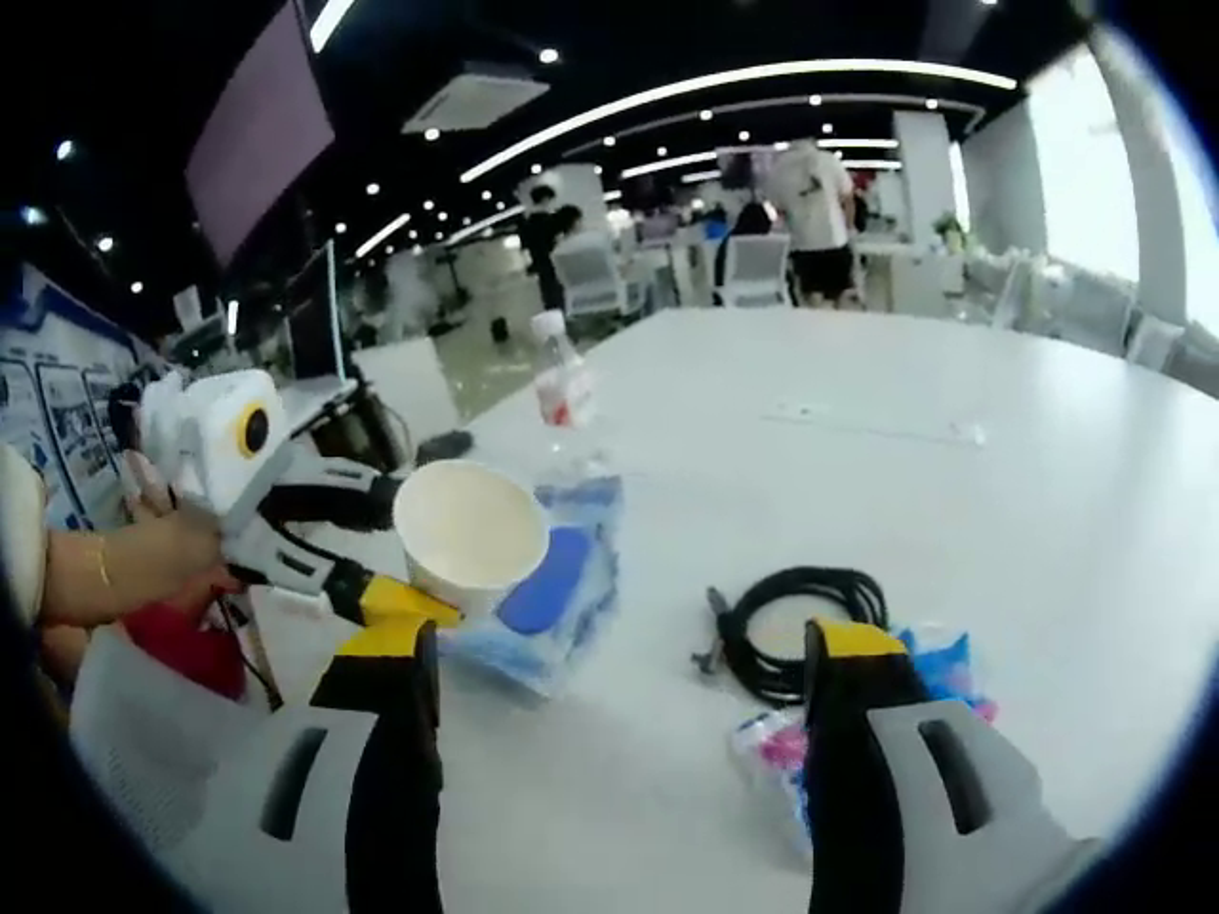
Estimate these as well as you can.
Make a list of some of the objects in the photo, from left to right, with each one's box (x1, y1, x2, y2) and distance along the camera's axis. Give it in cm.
- black monitor: [286, 242, 347, 381], 52.1 cm
- blue plastic package: [440, 476, 623, 697], 26.7 cm
- clear plastic bottle: [531, 310, 610, 484], 39.2 cm
- white office chair: [552, 232, 630, 320], 275.0 cm
- black monitor: [621, 173, 674, 213], 299.7 cm
- coiled black cable: [709, 566, 889, 706], 18.9 cm
- black monitor: [716, 147, 775, 190], 247.9 cm
- white office chair: [720, 234, 790, 307], 218.4 cm

